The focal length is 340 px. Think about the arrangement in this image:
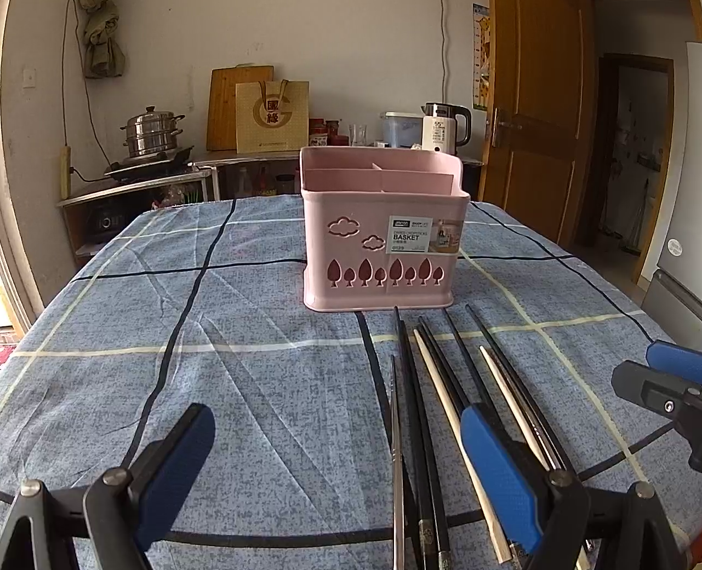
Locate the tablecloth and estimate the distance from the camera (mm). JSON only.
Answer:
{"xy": [230, 375], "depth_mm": 225}

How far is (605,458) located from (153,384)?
12.91 inches

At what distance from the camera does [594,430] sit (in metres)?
0.180

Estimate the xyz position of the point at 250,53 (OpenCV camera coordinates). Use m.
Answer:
(-0.469, -1.153, 1.319)

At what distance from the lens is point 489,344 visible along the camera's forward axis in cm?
26.9

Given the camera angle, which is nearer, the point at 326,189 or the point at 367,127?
the point at 326,189

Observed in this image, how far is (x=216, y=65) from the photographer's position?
1.309 meters

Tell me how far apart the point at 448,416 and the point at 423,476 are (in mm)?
50

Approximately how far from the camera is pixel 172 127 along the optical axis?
1.198 meters

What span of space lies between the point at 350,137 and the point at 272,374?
150.8 cm

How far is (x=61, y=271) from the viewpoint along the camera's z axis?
3.439ft

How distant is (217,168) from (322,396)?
1.200 m

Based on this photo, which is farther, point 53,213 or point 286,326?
point 53,213

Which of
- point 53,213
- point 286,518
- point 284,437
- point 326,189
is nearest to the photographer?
point 286,518

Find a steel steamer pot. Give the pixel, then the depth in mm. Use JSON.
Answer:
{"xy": [154, 134], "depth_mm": 1139}

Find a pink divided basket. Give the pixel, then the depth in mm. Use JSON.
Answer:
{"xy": [378, 243], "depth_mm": 285}

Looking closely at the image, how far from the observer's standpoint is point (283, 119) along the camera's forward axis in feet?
4.206

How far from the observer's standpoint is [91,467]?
0.448 ft

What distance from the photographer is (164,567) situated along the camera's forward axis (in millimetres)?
98

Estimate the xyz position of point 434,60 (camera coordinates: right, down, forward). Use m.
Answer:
(0.455, -1.204, 1.469)
